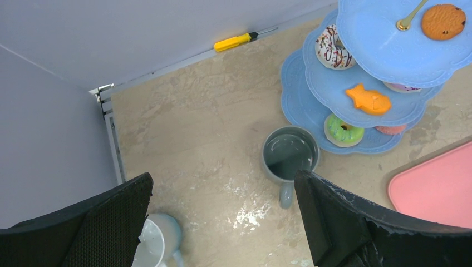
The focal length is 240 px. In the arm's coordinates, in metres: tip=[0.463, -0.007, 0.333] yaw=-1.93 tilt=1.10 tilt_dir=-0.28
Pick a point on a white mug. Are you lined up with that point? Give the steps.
White mug: pixel (161, 233)
Spot straight below the gripper: (259, 192)
Gap right in the picture ≈ -0.147 m
Gap up in the picture ≈ -0.066 m
Picture right, in the arm's axes = (cos(yaw), sin(yaw)) = (cos(-1.93), sin(-1.93)) = (-0.352, -0.936)
Picture up, in the arm's axes = (-sin(yaw), cos(yaw)) = (0.936, -0.352)
Move = gap right · picture right + gap up · picture up = -0.147 · (-0.352, -0.936) + (-0.066) · (0.936, -0.352) = (-0.010, 0.161) m
New position = tip + move = (0.463, -0.007) + (-0.010, 0.161) = (0.453, 0.154) m
Distance to move = √((-0.010)² + 0.161²) = 0.161 m
Lined up (within 0.02 m)? 0.161 ≥ 0.02, so no
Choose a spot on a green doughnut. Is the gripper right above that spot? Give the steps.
Green doughnut: pixel (346, 133)
Spot straight below the gripper: (259, 192)
Gap right in the picture ≈ 0.155 m
Gap up in the picture ≈ 0.097 m
Picture right, in the arm's axes = (cos(yaw), sin(yaw)) = (cos(-1.93), sin(-1.93)) = (-0.352, -0.936)
Picture up, in the arm's axes = (-sin(yaw), cos(yaw)) = (0.936, -0.352)
Move = gap right · picture right + gap up · picture up = 0.155 · (-0.352, -0.936) + 0.097 · (0.936, -0.352) = (0.036, -0.179) m
New position = tip + move = (0.463, -0.007) + (0.036, -0.179) = (0.499, -0.186) m
Distance to move = √(0.036² + (-0.179)²) = 0.183 m
Lined up (within 0.02 m)? 0.183 ≥ 0.02, so no
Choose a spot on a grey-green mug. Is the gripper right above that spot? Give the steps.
Grey-green mug: pixel (290, 149)
Spot straight below the gripper: (259, 192)
Gap right in the picture ≈ 0.061 m
Gap up in the picture ≈ 0.077 m
Picture right, in the arm's axes = (cos(yaw), sin(yaw)) = (cos(-1.93), sin(-1.93)) = (-0.352, -0.936)
Picture up, in the arm's axes = (-sin(yaw), cos(yaw)) = (0.936, -0.352)
Move = gap right · picture right + gap up · picture up = 0.061 · (-0.352, -0.936) + 0.077 · (0.936, -0.352) = (0.051, -0.084) m
New position = tip + move = (0.463, -0.007) + (0.051, -0.084) = (0.514, -0.091) m
Distance to move = √(0.051² + (-0.084)²) = 0.098 m
Lined up (within 0.02 m)? 0.098 ≥ 0.02, so no
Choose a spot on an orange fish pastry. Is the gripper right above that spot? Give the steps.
Orange fish pastry: pixel (370, 101)
Spot straight below the gripper: (259, 192)
Gap right in the picture ≈ 0.171 m
Gap up in the picture ≈ 0.124 m
Picture right, in the arm's axes = (cos(yaw), sin(yaw)) = (cos(-1.93), sin(-1.93)) = (-0.352, -0.936)
Picture up, in the arm's axes = (-sin(yaw), cos(yaw)) = (0.936, -0.352)
Move = gap right · picture right + gap up · picture up = 0.171 · (-0.352, -0.936) + 0.124 · (0.936, -0.352) = (0.056, -0.204) m
New position = tip + move = (0.463, -0.007) + (0.056, -0.204) = (0.519, -0.211) m
Distance to move = √(0.056² + (-0.204)²) = 0.212 m
Lined up (within 0.02 m)? 0.212 ≥ 0.02, so no
